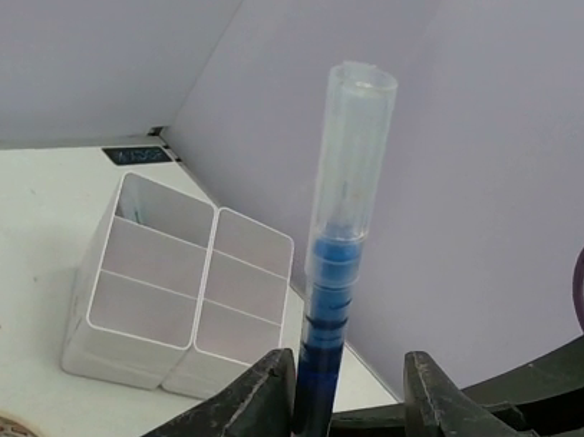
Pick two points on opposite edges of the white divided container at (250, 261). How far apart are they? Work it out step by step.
Actual span ≈ 9.1 cm
Edges: (199, 300), (281, 326)
Span in the image = √((281 − 199)² + (326 − 300)²) = 86 px
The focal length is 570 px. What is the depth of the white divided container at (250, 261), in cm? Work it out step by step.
Depth = focal length × actual span ÷ span in the image = 570 × 9.1 ÷ 86 = 60.3 cm
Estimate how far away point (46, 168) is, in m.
0.662
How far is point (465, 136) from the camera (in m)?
0.725
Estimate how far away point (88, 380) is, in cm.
51.7
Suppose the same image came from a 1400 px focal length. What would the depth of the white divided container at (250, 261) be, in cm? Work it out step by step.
Depth = focal length × actual span ÷ span in the image = 1400 × 9.1 ÷ 86 = 148.1 cm
